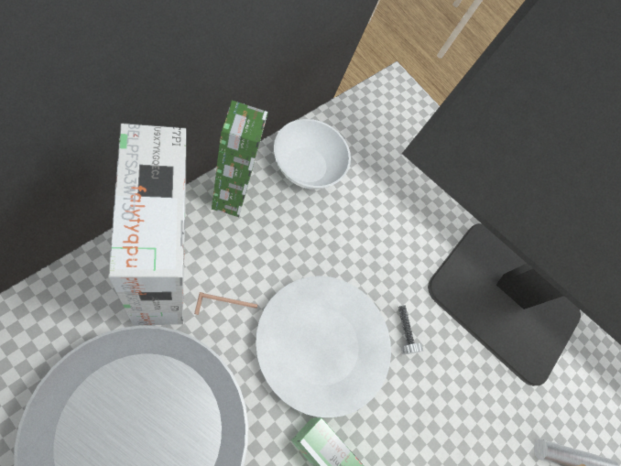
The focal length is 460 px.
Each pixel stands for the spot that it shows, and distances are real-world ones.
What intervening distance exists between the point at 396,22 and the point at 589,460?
206.9 centimetres

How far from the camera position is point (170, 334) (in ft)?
1.743

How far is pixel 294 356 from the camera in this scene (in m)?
0.595

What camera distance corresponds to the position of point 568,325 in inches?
28.21

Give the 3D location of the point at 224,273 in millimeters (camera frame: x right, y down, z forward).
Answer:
(-118, 55, 618)

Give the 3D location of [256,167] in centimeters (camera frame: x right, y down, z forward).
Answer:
(-8.4, -10.1, 69.5)

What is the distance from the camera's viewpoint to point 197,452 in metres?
0.522

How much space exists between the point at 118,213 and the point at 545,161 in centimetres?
44.4

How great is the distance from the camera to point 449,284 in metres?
0.691

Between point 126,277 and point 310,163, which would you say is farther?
point 310,163

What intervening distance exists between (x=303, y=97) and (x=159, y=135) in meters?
0.553

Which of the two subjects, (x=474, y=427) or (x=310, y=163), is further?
(x=310, y=163)

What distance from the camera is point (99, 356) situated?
0.520 metres

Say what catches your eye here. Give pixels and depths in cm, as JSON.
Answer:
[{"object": "monitor", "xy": [554, 175], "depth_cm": 51.4}, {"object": "box", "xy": [236, 157], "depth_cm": 51.7}, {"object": "pan", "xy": [134, 434], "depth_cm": 51.2}]

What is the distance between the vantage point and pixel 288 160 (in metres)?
0.709

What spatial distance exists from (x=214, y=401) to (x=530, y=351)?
46.3 centimetres

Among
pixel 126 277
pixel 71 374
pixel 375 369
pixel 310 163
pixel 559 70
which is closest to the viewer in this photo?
pixel 126 277

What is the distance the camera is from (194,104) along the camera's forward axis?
0.685 m
